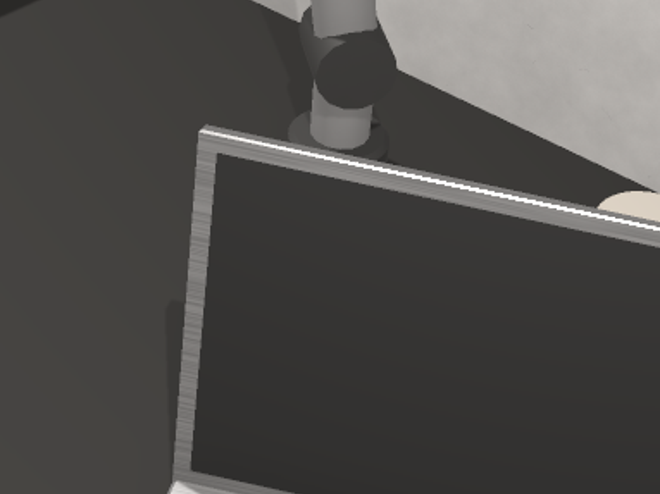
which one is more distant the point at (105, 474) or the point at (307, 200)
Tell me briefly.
Probably the point at (105, 474).

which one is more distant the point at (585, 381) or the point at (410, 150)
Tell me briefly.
Probably the point at (410, 150).

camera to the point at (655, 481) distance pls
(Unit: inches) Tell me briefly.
About 21.7 in.

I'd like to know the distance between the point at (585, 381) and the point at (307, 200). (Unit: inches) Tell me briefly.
About 6.1 in apart.

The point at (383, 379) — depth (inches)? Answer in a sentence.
It's 22.0 in away.

